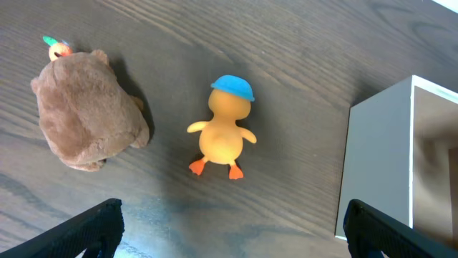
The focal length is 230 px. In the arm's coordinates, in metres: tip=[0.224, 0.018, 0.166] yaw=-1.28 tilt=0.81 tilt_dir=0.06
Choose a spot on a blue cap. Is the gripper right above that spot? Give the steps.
Blue cap: at (230, 83)
Where the gripper would land: (191, 208)
Offset right in the image ≈ 0.030 m
Offset up in the image ≈ 0.135 m
Image right, in the arm's axes = (cos(yaw), sin(yaw)) = (cos(-1.28), sin(-1.28)) = (0.287, -0.958)
Image up, in the arm's axes = (-sin(yaw), cos(yaw)) = (0.958, 0.287)
Move = offset right × image right + offset up × image up = 0.030 × (0.287, -0.958) + 0.135 × (0.958, 0.287) = (0.138, 0.010) m
Target = tip + move = (0.224, 0.018) + (0.138, 0.010) = (0.362, 0.028) m
Length of the move = √(0.138² + 0.010²) = 0.138 m
Lined up (within 0.02 m)? 0.138 ≥ 0.02, so no
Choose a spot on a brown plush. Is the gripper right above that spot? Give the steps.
Brown plush: at (93, 124)
Where the gripper would land: (191, 208)
Offset right in the image ≈ -0.092 m
Offset up in the image ≈ 0.066 m
Image right, in the arm's axes = (cos(yaw), sin(yaw)) = (cos(-1.28), sin(-1.28)) = (0.287, -0.958)
Image up, in the arm's axes = (-sin(yaw), cos(yaw)) = (0.958, 0.287)
Move = offset right × image right + offset up × image up = -0.092 × (0.287, -0.958) + 0.066 × (0.958, 0.287) = (0.037, 0.107) m
Target = tip + move = (0.224, 0.018) + (0.037, 0.107) = (0.261, 0.125) m
Length of the move = √(0.037² + 0.107²) = 0.113 m
Lined up (within 0.02 m)? 0.113 ≥ 0.02, so no
